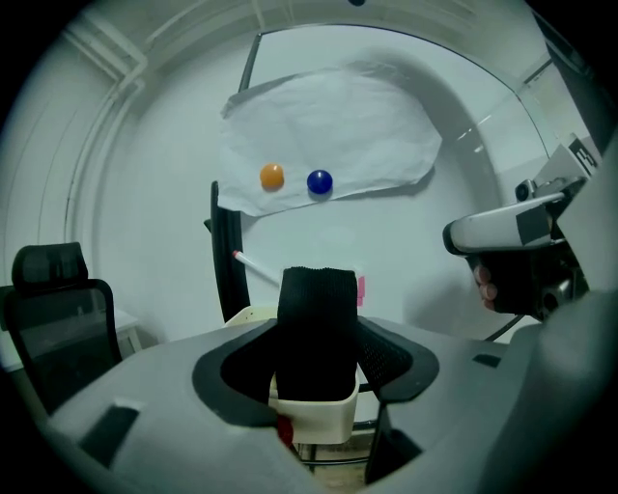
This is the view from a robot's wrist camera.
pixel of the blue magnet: <320, 181>
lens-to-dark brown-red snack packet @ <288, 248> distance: no dark brown-red snack packet in this image
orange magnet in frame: yep
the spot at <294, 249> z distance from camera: 16.7 cm
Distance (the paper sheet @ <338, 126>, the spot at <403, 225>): 14.4 cm
